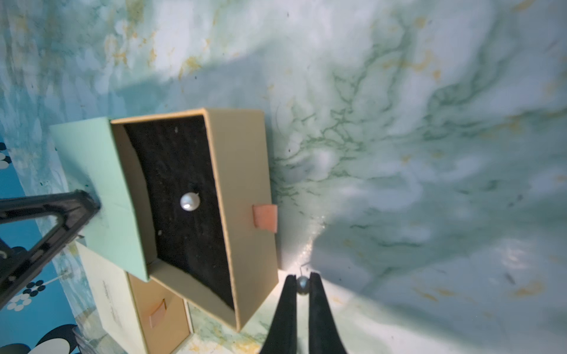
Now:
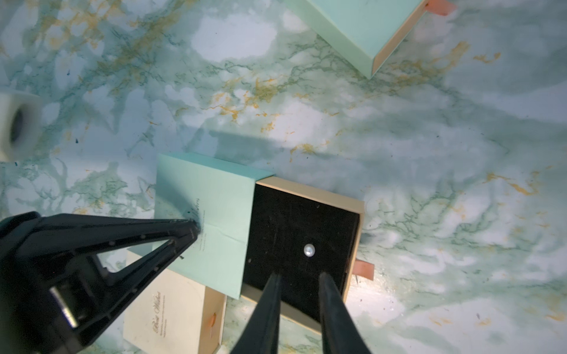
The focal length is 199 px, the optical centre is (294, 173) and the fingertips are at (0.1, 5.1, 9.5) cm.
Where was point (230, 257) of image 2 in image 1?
[125, 230]
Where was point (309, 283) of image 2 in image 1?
[209, 251]
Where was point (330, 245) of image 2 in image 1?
[210, 187]
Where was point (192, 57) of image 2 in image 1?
[79, 10]
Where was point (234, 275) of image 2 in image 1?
[135, 251]
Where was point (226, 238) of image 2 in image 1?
[117, 207]
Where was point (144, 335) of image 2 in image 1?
[112, 326]
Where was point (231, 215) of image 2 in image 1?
[110, 178]
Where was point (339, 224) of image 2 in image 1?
[203, 148]
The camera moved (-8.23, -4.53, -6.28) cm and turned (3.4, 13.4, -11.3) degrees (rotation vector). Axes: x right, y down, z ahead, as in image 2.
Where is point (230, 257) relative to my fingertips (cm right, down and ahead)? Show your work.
Same point in image 1: (125, 230)
Lens distortion: small
Without the rotation = (125, 230) rotated by (-3.4, -13.4, 11.3) degrees = (5, 211)
Disparity in x = 5 − 230 = -225 px
Pixels from centre = 5 − 294 = -289 px
Depth = (focal length × move right − pixels from centre × move ahead) / disparity = (199 × (-8.23) − (-289) × (-6.28)) / (-225) = (-1637.77 − 1814.92) / (-225) = -3452.69 / (-225) = 15.3 cm
Right of the camera ≈ -5.0 cm
Down from the camera ≈ 6.1 cm
Offset = (right, down, depth) − fingertips = (-5.0, 6.1, 15.3) − (0.1, 5.1, 9.5) = (-5.1, 1.0, 5.8) cm
Would the fingertips close on that exact spot? no
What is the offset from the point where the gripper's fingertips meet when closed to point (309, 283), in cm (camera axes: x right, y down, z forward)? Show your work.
Same point in image 1: (209, 251)
Lens distortion: small
Without the rotation = (209, 251) rotated by (-3.4, -13.4, 11.3) degrees = (125, 252)
Disparity in x = 125 − 309 = -184 px
Pixels from centre = 125 − 294 = -169 px
Depth = (focal length × move right − pixels from centre × move ahead) / disparity = (199 × (-8.23) − (-169) × (-6.28)) / (-184) = (-1637.77 − 1061.32) / (-184) = -2699.09 / (-184) = 14.7 cm
Right of the camera ≈ 1.1 cm
Down from the camera ≈ 7.6 cm
Offset = (right, down, depth) − fingertips = (1.1, 7.6, 14.7) − (0.1, 5.1, 9.5) = (1.0, 2.5, 5.2) cm
Would the fingertips close on that exact spot? no
